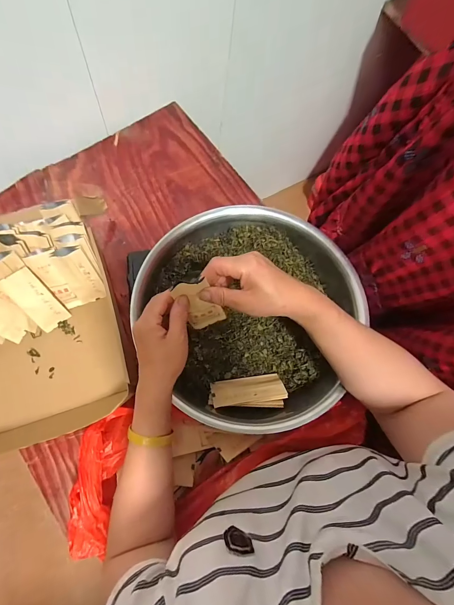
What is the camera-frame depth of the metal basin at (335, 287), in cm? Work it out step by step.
Opposite edges: (129, 320), (369, 320)
Real size across the line of sight: about 38.3 cm
Apparent size = 369 - 129 = 240 px
Focal length: about 280 px
Depth = focal length * real size / apparent size = 280 * 38.3 / 240 = 44.7 cm
